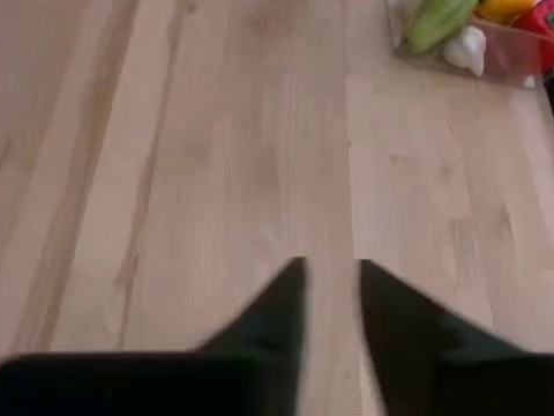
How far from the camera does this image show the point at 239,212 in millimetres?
343

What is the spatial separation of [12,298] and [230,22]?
343mm

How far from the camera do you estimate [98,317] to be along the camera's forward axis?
28.9 centimetres

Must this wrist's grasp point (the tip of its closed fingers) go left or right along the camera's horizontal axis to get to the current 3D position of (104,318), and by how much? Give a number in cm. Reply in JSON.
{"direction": "left", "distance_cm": 14.7}

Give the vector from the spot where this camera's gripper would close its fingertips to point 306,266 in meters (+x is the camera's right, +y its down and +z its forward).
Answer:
(0.009, 0.033, 0.227)

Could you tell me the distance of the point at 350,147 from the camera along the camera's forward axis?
39.6cm

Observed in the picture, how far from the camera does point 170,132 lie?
0.36m

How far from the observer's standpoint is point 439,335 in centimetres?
6.3

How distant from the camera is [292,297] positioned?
8.0 cm

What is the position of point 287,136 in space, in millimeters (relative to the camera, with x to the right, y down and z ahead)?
(12, -73, 385)

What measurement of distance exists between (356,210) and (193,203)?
0.507 feet

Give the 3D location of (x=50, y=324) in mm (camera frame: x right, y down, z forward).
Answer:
(-164, 84, 281)

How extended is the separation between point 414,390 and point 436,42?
0.48m

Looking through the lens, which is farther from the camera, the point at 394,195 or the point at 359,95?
the point at 359,95

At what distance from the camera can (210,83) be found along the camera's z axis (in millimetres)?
392

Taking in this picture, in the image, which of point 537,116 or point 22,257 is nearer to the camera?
point 22,257

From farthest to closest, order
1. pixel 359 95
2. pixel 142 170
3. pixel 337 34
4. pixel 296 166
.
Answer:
1. pixel 337 34
2. pixel 359 95
3. pixel 296 166
4. pixel 142 170

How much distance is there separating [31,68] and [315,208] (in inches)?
11.55

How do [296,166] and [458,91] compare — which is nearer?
[296,166]

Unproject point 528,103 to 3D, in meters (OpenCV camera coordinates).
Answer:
(0.340, -0.142, 0.484)

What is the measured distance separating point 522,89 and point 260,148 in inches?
15.28

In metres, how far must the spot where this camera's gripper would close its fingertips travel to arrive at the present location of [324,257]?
0.24

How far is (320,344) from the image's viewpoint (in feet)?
1.02

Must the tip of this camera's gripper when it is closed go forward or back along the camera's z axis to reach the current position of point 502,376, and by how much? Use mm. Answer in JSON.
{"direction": "back", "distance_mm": 64}

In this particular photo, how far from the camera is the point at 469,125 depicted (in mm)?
444

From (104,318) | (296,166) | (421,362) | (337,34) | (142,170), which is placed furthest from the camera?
(337,34)

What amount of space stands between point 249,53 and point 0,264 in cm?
30.4
